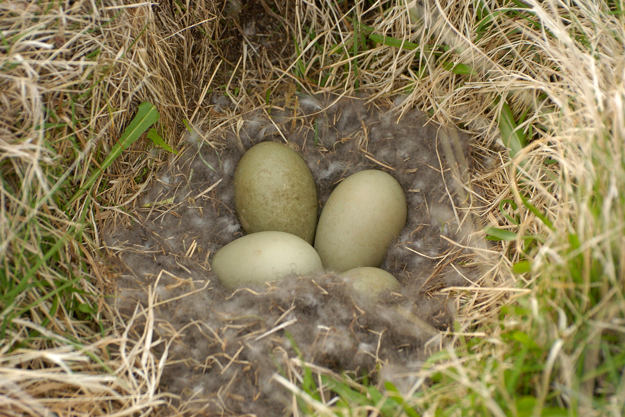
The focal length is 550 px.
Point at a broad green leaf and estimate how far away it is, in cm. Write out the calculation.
Location: (124, 143)
Edge pixels: (70, 204), (155, 106)
Size in pixels = sqrt((155 - 70)**2 + (204 - 106)**2) = 130 px
True size ~ 8.8 cm
Depth = focal length * true size / size in pixels = 550 * 8.8 / 130 = 37.2 cm
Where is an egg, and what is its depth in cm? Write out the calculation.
Location: (264, 259)
Edge pixels: (210, 265), (315, 253)
Size in pixels = sqrt((315 - 210)**2 + (265 - 253)**2) = 106 px
True size ~ 7.2 cm
Depth = focal length * true size / size in pixels = 550 * 7.2 / 106 = 37.4 cm
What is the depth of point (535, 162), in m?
0.352
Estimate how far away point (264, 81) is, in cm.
45.7
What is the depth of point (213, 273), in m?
0.380
